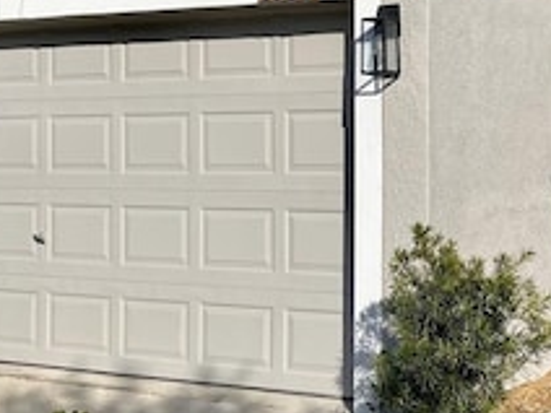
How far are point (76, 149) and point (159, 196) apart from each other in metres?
0.80

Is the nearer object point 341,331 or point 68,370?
point 341,331

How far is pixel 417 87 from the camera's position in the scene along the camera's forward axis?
611cm

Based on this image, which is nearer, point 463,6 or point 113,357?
point 463,6

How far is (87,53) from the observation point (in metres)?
7.81

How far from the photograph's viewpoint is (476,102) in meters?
6.52

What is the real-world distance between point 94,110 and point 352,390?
272cm

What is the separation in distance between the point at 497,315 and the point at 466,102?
1.46 metres

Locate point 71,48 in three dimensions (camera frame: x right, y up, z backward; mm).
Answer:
(-1402, 1117, -7881)

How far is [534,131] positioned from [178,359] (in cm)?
280

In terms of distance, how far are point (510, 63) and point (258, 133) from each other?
168 centimetres

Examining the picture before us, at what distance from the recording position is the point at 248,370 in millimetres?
7086

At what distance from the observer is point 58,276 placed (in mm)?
7980

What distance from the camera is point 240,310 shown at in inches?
280

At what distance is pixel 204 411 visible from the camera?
668cm

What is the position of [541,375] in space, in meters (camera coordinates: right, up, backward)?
(1.79, -1.14, -7.21)

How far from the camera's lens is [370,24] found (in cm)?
624

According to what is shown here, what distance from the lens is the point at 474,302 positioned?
5617mm

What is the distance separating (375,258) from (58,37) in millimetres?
3052

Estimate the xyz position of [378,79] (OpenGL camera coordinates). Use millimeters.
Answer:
(593, 738, -6257)

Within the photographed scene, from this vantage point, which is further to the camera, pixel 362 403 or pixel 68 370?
pixel 68 370
